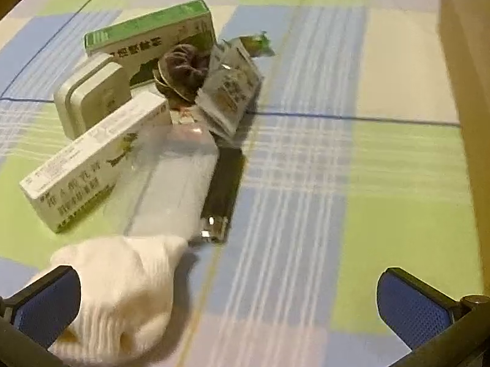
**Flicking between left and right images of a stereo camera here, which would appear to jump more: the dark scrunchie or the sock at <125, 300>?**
the sock

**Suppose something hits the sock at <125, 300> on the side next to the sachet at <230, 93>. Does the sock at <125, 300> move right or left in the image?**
left

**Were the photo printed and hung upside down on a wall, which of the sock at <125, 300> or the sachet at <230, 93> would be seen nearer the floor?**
the sachet

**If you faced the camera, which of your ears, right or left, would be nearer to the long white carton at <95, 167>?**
right

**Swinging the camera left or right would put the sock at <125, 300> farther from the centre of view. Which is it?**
right

